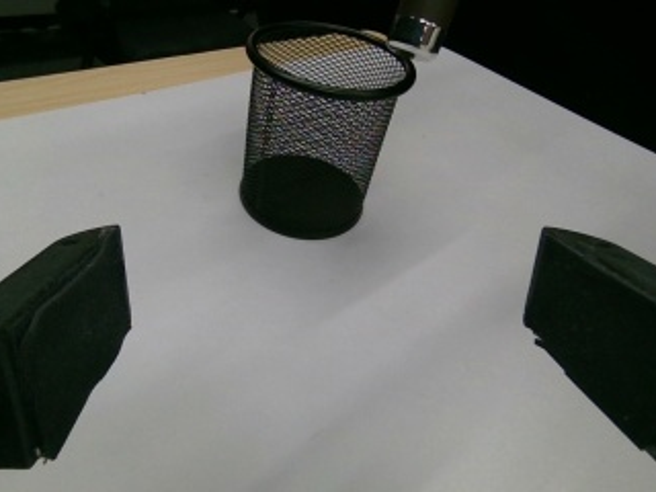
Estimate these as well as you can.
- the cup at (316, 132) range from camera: 9 in
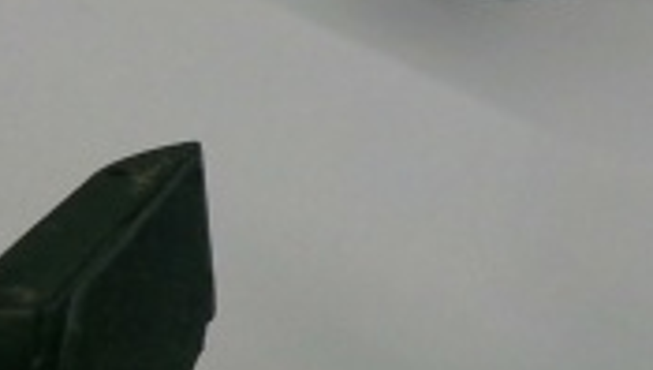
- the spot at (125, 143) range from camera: 10 in
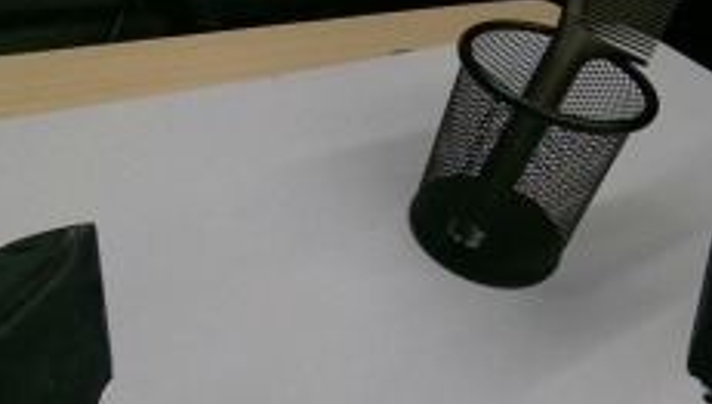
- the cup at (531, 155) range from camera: 11 in
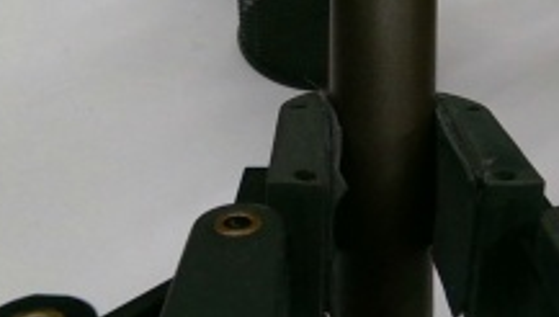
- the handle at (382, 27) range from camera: 3 in
